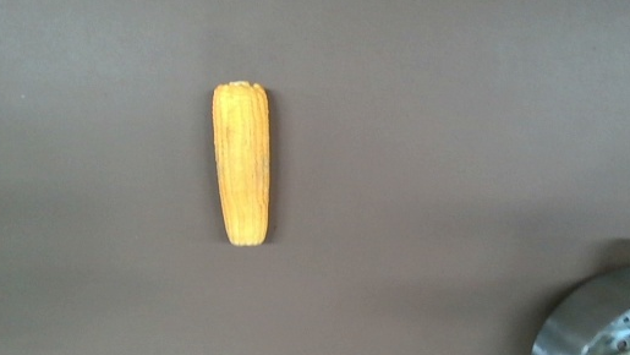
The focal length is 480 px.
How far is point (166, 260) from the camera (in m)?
0.505
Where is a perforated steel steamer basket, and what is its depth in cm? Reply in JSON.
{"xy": [624, 300], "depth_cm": 45.3}
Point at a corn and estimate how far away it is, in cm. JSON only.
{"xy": [241, 124], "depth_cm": 42.7}
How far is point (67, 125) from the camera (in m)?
0.470
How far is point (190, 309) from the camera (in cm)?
51.9
